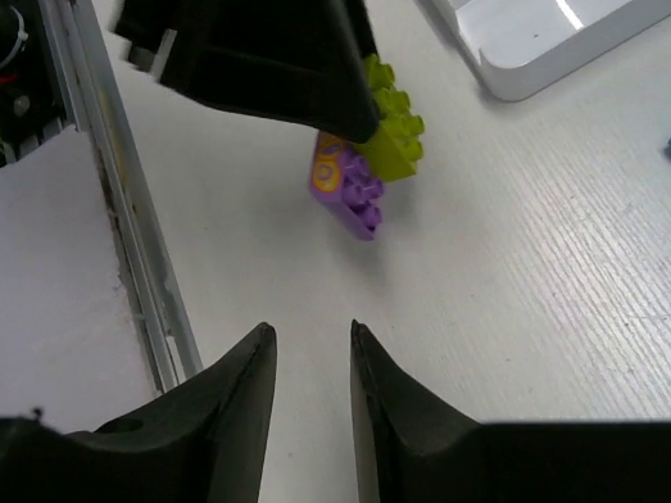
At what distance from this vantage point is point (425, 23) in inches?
13.55

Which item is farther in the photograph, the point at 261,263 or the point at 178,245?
the point at 178,245

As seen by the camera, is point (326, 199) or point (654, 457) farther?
point (326, 199)

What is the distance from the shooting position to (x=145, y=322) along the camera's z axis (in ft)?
1.227

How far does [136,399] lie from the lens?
0.352m

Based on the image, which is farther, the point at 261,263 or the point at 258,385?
the point at 261,263

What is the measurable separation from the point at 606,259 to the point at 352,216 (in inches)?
5.79

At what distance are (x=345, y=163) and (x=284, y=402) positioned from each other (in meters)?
0.168

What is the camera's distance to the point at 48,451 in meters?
0.036

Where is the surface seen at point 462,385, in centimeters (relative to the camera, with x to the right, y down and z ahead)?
(7.2, 7.6, 28.0)

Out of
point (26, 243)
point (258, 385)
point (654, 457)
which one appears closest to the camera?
point (654, 457)

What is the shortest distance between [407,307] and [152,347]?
193mm

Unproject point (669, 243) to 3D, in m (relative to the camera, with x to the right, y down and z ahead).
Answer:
(0.174, -0.004, 0.261)

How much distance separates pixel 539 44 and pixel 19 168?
442 millimetres

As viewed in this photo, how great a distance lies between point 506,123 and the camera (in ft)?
1.009

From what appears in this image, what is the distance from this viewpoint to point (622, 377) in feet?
0.830

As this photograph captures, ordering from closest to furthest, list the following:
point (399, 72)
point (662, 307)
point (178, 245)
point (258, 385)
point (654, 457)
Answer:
point (654, 457)
point (258, 385)
point (662, 307)
point (399, 72)
point (178, 245)

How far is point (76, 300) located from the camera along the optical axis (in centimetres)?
39.6

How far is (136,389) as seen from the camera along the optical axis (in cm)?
35.4

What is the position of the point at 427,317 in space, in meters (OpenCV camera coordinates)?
(0.055, 0.039, 0.297)

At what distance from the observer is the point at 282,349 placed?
0.326 metres

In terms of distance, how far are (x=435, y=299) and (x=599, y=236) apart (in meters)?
0.095

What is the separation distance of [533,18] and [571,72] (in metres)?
0.044
